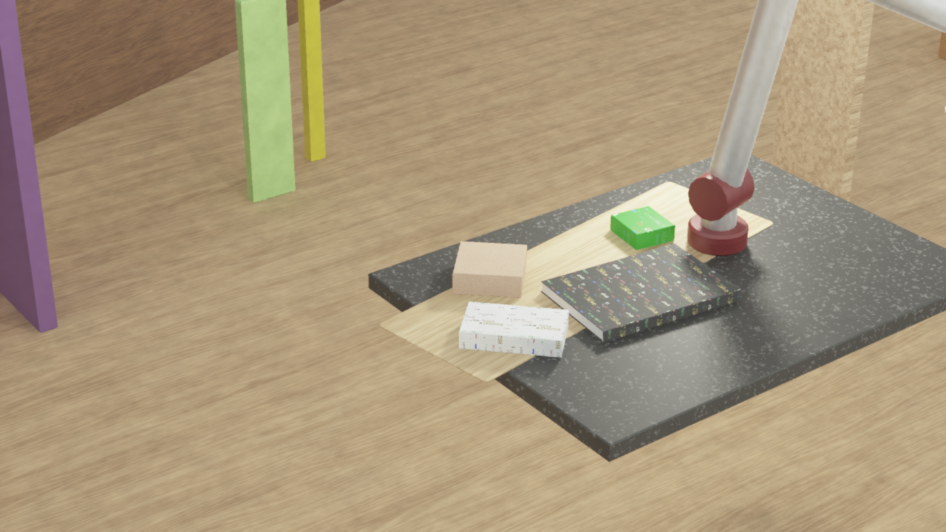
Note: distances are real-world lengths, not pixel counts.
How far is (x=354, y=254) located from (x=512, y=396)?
748mm

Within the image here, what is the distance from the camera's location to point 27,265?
3.791 m

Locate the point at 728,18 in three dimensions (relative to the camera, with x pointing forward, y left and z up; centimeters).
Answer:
(569.6, -86.4, 83.9)

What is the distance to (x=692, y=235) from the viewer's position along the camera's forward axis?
2.579 m

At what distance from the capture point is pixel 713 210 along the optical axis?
253.9cm

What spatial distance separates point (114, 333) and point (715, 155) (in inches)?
71.75

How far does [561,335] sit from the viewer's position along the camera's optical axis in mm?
2310

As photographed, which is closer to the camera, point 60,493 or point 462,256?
point 462,256

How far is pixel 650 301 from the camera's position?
2.413 metres

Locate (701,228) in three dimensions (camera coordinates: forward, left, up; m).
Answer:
(2.574, -0.349, 0.057)

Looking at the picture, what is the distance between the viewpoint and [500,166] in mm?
4659

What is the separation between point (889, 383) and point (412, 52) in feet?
7.360

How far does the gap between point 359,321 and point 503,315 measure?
1593 mm

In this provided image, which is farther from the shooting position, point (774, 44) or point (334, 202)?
point (334, 202)

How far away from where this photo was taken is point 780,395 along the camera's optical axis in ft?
11.977

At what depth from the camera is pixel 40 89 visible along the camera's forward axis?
473.0cm

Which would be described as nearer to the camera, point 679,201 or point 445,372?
point 679,201
